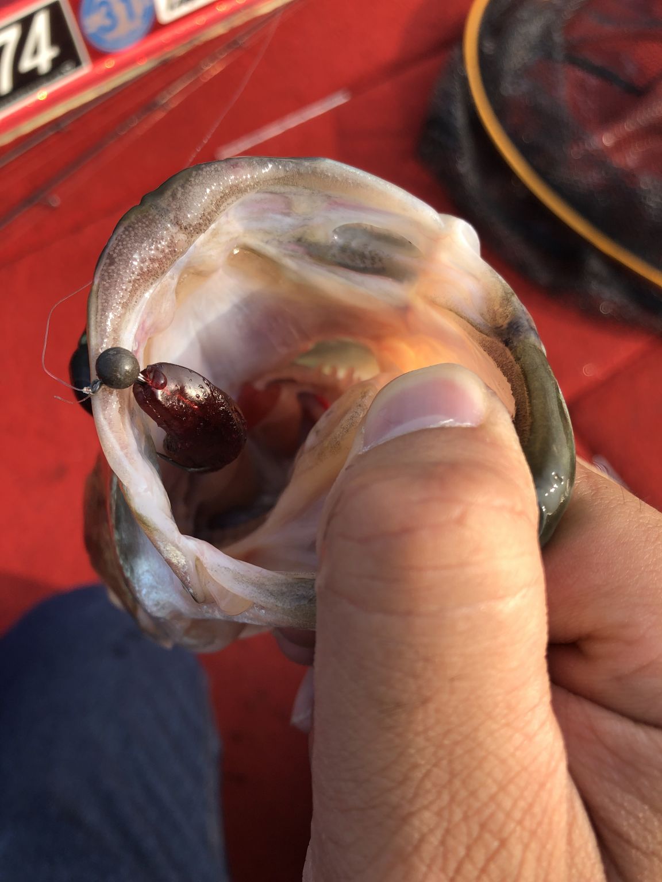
For the point at (447, 690) versus the point at (333, 352), closer to the camera is the point at (447, 690).
Along the camera's viewing axis, the fishing lure @ (169, 406) is 0.10 metres out.
The estimated depth of the point at (354, 287) from the camera is 0.12 metres.
The estimated depth of the point at (447, 500) from the camera is 0.09 metres.
Measured in 3D, the distance from the fishing lure @ (169, 406) to the point at (333, 352) is 0.04 metres.
Between the point at (447, 690) and the point at (354, 287), the distance is 0.05 metres.
